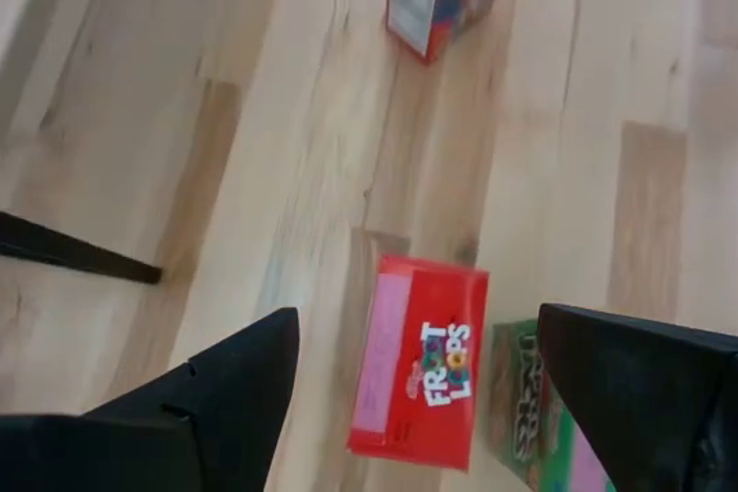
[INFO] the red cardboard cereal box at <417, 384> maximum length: 6.9 cm
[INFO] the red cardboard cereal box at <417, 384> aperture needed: 4.0 cm
